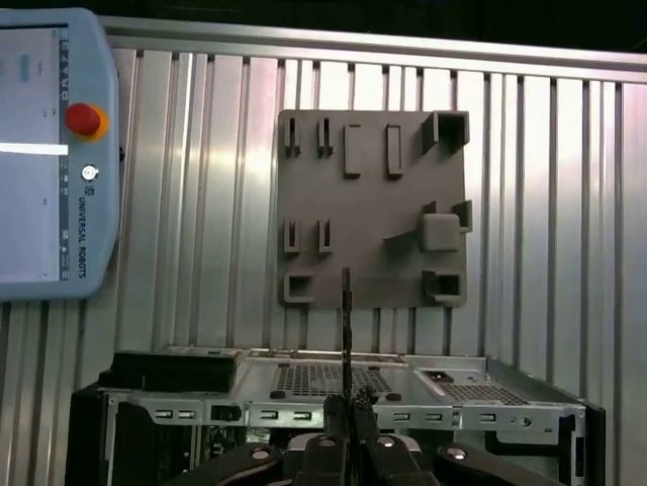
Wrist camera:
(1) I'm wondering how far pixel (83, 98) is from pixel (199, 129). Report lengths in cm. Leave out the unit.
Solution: 11.4
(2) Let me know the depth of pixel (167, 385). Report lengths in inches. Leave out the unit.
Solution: 11.0
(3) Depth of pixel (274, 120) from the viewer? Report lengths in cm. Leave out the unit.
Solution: 44.6
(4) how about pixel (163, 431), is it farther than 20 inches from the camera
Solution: no
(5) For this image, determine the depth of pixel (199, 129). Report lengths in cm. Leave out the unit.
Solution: 44.2
